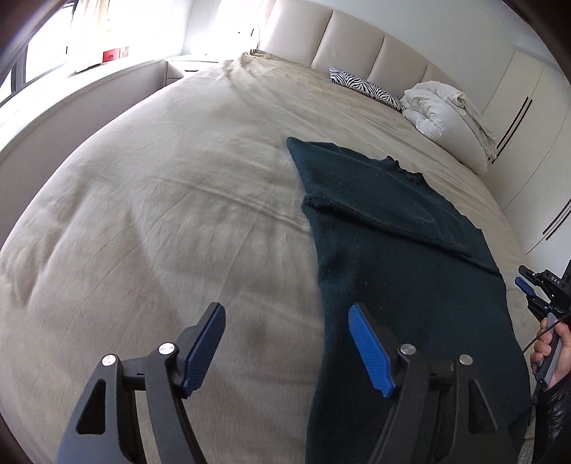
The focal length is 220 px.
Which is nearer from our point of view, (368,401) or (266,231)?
(368,401)

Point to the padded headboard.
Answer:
[350, 46]

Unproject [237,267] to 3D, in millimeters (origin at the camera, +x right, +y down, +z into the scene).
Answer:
(-37, 18, 168)

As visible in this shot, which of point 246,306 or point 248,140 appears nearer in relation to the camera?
point 246,306

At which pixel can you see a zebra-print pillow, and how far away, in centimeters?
(363,87), 117.9 centimeters

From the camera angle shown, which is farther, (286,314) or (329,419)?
(286,314)

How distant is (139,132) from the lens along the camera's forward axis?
0.24m

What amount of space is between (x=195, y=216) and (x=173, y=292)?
7.5cm

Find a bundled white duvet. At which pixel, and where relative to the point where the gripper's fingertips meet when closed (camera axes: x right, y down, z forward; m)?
[445,106], offset (0.948, -0.852, 0.697)

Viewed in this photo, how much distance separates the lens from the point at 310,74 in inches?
43.86

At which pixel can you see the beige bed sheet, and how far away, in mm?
(160, 199), 183 mm

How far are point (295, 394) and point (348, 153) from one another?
34.6 cm

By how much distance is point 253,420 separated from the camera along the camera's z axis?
104 millimetres

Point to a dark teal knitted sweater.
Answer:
(399, 264)

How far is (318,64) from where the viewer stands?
127.6 cm

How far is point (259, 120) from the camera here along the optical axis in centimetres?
34.4

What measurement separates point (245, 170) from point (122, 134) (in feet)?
0.70

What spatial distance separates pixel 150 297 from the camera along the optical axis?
131 millimetres

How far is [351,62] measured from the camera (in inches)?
48.53

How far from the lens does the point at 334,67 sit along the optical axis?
4.194 feet

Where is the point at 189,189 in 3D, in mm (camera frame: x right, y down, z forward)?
(-96, -56, 200)

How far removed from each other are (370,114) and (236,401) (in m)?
1.00
